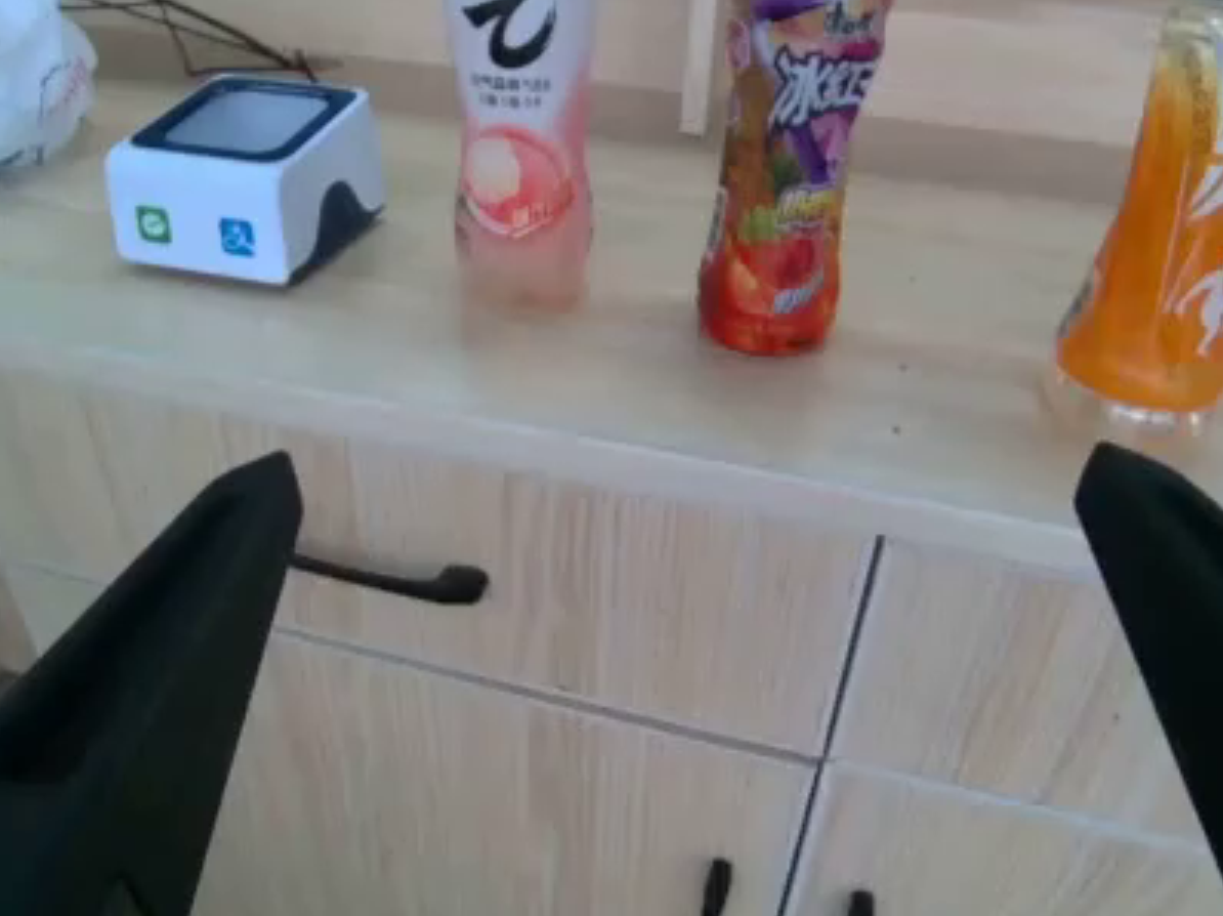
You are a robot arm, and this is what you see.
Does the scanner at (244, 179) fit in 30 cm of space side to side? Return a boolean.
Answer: True
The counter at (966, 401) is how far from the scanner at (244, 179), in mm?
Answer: Around 341 mm.
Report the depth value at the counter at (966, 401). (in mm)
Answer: Around 438 mm.
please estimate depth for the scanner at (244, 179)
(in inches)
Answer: Around 18.4 in.
